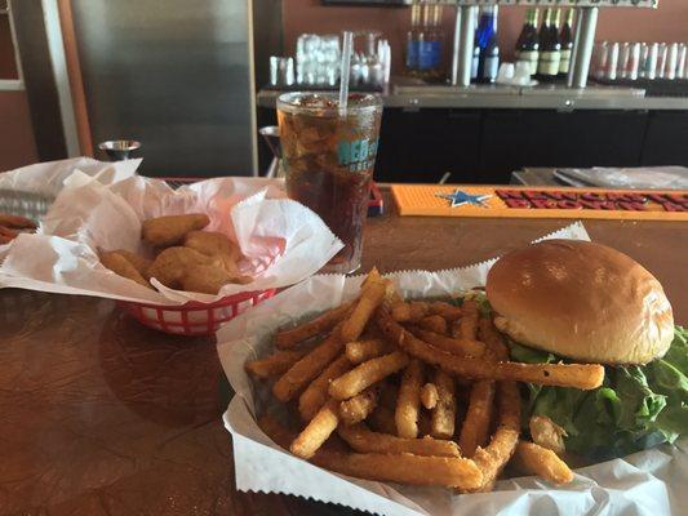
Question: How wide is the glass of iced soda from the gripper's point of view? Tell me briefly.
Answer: Around 7.8 centimeters across.

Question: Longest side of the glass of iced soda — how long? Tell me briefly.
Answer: Roughly 15.1 centimeters.

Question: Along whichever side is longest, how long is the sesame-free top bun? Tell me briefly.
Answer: Approximately 12.3 centimeters.

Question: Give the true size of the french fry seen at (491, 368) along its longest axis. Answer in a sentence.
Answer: It's 13.7 centimeters long.

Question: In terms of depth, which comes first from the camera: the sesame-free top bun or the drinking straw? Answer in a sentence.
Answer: I'd say the sesame-free top bun.

